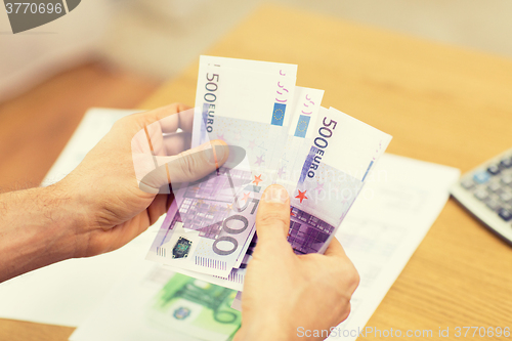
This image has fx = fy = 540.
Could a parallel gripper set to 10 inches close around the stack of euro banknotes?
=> Yes
